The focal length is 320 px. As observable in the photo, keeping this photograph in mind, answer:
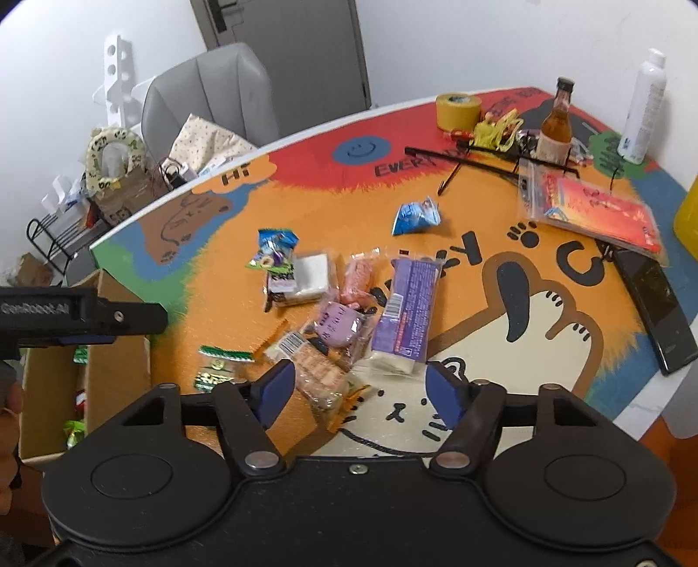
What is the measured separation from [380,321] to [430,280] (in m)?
0.07

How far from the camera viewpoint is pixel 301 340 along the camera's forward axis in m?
0.29

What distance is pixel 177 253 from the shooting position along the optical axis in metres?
0.43

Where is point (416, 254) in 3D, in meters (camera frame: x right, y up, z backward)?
(0.065, 0.038, -0.359)

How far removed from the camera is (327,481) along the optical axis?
0.171 feet

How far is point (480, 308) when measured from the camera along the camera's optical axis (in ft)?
1.01

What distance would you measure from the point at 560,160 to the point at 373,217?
0.31 metres

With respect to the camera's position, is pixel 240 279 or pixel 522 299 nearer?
pixel 522 299

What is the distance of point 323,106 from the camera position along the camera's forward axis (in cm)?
187.2

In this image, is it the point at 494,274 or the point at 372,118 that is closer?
the point at 494,274

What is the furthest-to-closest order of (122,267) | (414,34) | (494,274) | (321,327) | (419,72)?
(419,72), (414,34), (122,267), (494,274), (321,327)

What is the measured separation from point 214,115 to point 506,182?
0.98m

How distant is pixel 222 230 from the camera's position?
0.44 m

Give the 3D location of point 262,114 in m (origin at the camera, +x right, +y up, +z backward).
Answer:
(-0.305, 0.554, -0.898)

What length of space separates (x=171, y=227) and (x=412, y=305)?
420mm

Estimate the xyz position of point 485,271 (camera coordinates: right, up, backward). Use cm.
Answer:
(13.7, 1.9, -33.2)

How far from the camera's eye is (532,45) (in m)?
0.59

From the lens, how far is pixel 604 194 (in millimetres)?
355

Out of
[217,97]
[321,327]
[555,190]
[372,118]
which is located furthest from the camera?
[217,97]

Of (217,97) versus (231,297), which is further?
(217,97)

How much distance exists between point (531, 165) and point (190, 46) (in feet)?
6.15

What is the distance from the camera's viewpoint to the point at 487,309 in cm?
30.7

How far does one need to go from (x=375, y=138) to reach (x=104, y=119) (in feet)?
6.01
